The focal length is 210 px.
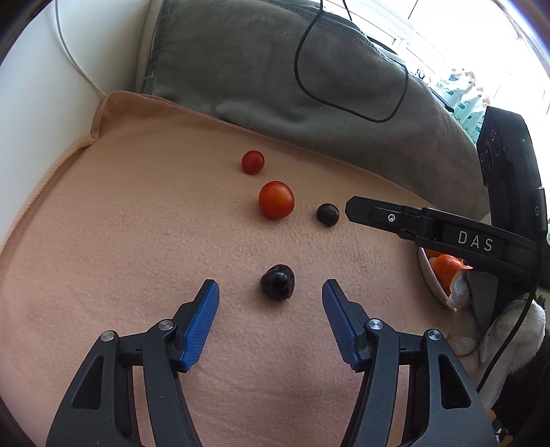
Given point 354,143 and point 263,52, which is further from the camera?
point 354,143

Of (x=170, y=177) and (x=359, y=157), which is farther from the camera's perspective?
(x=359, y=157)

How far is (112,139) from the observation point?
17.6cm

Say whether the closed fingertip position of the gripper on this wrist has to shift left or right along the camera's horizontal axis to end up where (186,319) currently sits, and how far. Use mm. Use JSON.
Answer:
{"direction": "left", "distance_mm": 35}

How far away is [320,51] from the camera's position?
0.569ft

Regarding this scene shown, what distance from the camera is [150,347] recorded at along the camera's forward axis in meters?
0.058

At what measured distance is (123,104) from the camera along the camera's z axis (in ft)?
0.569

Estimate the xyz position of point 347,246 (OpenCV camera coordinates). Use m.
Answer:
(0.076, 0.018, 0.201)

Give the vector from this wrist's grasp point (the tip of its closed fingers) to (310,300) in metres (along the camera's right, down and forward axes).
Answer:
(0.030, 0.019, 0.020)

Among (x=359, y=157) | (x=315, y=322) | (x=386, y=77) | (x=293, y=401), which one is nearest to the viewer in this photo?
(x=293, y=401)

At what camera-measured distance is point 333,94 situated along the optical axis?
0.717ft

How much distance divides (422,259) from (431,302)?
5.8 cm

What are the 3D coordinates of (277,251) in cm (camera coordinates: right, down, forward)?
(0.5, 1.8, 16.9)

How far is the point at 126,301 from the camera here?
0.101m

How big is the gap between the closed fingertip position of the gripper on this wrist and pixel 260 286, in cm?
1.6

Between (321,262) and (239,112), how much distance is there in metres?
0.213

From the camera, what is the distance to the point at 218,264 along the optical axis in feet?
0.468

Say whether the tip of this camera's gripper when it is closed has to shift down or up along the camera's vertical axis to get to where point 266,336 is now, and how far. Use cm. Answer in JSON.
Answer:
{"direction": "down", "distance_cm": 3.4}

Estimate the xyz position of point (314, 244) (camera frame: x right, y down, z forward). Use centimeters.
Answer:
(3.9, 1.4, 18.9)

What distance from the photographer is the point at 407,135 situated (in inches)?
9.44

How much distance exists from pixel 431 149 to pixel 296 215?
27.3 cm

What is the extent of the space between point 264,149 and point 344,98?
12.6 centimetres

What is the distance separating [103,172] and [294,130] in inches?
9.03

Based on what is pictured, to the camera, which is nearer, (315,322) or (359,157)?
(315,322)

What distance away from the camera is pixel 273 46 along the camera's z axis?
181 mm

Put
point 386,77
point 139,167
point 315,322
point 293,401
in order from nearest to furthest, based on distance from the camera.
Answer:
point 293,401
point 315,322
point 139,167
point 386,77

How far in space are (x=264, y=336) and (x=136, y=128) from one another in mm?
257
